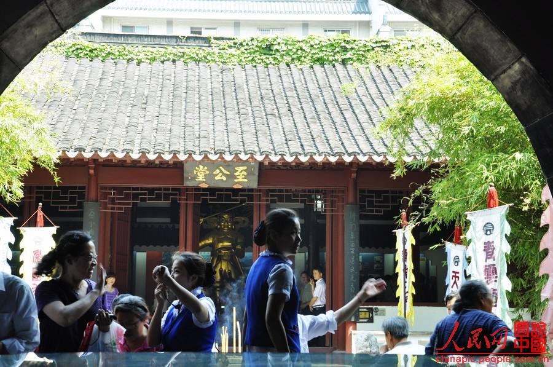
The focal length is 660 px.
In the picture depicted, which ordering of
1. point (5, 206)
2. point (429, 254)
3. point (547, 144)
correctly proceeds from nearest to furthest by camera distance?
1. point (547, 144)
2. point (5, 206)
3. point (429, 254)

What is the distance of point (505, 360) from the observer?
2.44 meters

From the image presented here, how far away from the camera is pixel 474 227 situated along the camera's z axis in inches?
281

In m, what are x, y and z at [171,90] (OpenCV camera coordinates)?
(-2.02, -1.78, 12.62)

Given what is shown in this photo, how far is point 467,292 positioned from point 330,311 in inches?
30.0

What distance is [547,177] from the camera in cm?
307

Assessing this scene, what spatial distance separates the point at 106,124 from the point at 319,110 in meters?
3.79

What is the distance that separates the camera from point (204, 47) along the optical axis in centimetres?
1470

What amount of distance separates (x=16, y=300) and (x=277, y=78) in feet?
35.9

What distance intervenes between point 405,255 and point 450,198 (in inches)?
79.2

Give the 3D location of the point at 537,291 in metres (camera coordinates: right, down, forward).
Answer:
(3.04, 1.26, 7.65)

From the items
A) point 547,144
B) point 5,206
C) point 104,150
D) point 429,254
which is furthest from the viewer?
point 429,254

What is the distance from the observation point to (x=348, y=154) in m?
10.0

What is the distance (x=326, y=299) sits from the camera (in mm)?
11273

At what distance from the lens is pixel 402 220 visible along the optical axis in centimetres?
1006

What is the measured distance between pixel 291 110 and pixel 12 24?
30.0 ft

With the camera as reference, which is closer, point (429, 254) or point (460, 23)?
point (460, 23)

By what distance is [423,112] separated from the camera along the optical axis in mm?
8500

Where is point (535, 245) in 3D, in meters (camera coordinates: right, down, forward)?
(3.01, 0.72, 7.66)

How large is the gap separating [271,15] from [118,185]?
1885cm

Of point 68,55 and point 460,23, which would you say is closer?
point 460,23

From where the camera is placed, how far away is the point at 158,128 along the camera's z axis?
10.8 metres

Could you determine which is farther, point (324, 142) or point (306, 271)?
point (306, 271)
